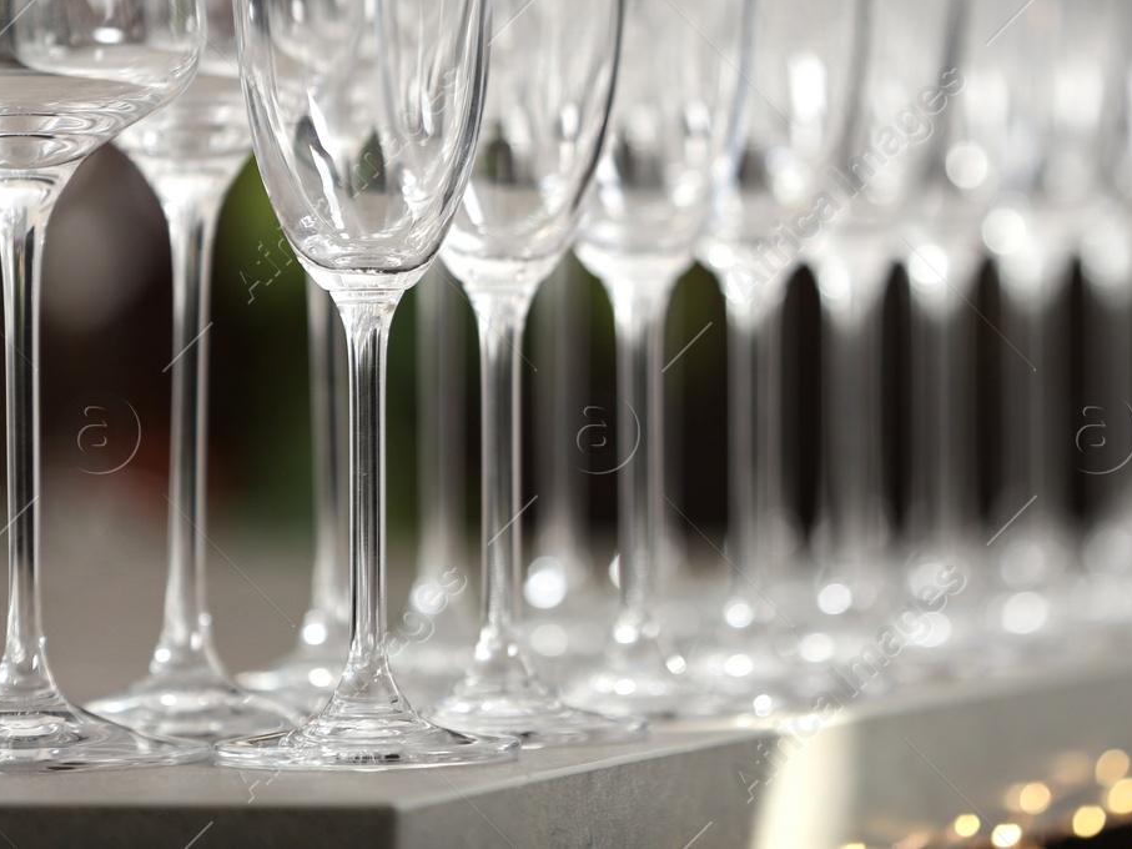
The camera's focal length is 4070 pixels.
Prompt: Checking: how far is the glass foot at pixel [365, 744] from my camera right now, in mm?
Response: 863 millimeters.

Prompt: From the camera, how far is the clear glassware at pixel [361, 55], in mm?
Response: 838 millimeters.

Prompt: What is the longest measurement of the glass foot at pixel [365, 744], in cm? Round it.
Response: 6 centimeters.

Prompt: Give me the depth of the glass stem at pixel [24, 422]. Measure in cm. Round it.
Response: 90 centimeters.

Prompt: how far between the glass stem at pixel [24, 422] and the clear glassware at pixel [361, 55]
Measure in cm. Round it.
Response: 13 centimeters.

